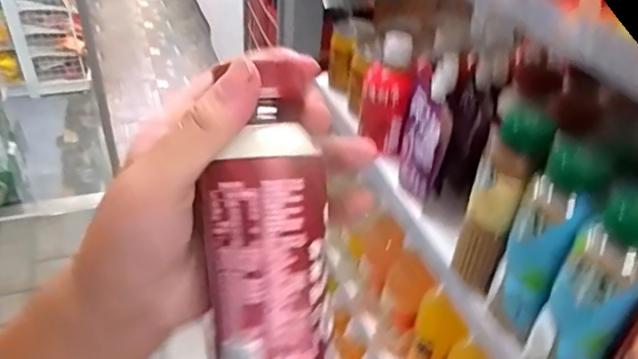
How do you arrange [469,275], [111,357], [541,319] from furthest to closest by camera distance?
1. [469,275]
2. [541,319]
3. [111,357]

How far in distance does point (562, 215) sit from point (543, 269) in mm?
43

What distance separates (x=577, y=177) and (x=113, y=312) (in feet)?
0.984

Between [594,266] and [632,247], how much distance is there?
1.01 inches

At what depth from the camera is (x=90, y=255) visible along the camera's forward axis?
0.225 m

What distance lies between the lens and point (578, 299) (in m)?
0.339

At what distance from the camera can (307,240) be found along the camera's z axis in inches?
8.65

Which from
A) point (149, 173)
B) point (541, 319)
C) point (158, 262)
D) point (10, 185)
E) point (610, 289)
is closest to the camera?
point (149, 173)

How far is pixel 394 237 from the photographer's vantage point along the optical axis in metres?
0.666

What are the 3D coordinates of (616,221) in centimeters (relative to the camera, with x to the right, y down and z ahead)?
(18.1, 2.6, 32.2)

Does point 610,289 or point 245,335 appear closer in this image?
point 245,335

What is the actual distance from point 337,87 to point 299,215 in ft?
1.858

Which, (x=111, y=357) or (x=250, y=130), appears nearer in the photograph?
(x=250, y=130)

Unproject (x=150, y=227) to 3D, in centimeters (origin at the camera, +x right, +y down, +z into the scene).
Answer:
(-6.7, 1.9, 20.9)

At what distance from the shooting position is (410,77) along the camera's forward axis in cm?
58.6

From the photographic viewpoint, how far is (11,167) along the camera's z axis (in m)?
2.310

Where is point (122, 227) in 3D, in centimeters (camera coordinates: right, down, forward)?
(-7.8, 1.9, 21.0)

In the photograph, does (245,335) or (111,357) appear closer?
(245,335)

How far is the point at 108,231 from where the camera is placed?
214 mm

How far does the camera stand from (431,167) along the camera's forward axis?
531mm

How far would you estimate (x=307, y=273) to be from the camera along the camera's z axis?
0.717 ft

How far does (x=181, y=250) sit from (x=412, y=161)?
37.8 cm
